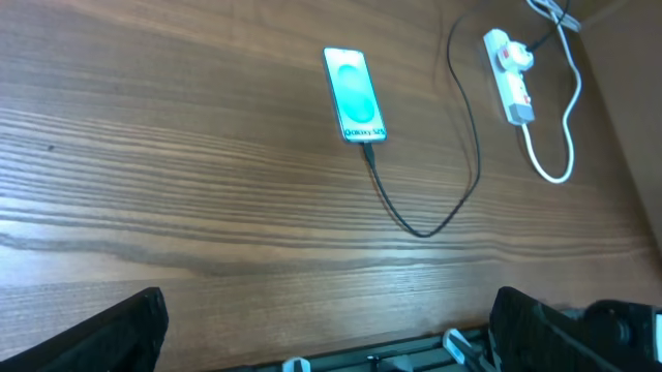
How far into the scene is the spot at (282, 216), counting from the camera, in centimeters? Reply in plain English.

The spot at (282, 216) has a depth from the camera of 37.6 centimeters.

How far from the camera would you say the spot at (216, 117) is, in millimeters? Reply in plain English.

Along the camera's viewing axis, the spot at (216, 117) is 376 millimeters out.

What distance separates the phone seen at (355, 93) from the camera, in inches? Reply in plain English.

From the viewpoint of this photo, the phone seen at (355, 93) is 18.7 inches away.

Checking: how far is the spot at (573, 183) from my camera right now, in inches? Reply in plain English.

Looking through the camera, the spot at (573, 183) is about 26.6 inches away.

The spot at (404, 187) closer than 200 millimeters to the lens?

no

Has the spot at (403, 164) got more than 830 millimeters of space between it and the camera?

no

